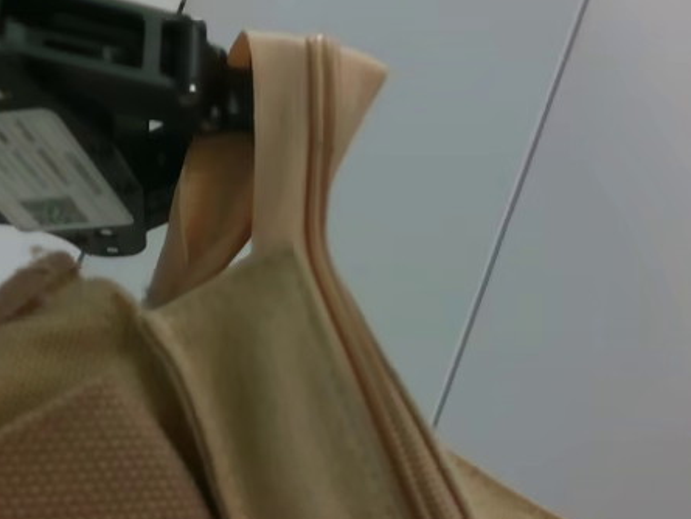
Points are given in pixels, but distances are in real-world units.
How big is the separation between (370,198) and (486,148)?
84 millimetres

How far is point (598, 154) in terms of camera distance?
53.2cm

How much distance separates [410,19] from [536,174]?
163 mm

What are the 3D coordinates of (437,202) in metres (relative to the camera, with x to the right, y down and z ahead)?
(0.056, -0.035, 0.584)

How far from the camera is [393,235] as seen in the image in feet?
1.952

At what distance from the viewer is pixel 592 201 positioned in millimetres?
524

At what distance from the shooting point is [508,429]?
50.8cm

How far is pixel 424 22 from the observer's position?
641 mm

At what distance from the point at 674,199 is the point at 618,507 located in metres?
0.159

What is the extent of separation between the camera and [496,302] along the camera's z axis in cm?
53.8

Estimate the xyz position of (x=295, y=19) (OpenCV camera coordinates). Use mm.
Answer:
(-38, -181, 718)

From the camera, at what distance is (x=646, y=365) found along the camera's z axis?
18.68 inches

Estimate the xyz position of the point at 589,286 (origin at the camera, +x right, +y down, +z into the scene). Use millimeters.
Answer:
(129, 15, 508)

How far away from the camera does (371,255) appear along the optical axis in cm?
60.0

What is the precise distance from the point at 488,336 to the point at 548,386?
0.158 feet

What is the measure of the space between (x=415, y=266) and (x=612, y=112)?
141 mm

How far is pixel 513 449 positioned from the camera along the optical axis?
0.502 meters

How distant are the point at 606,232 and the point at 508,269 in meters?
0.058
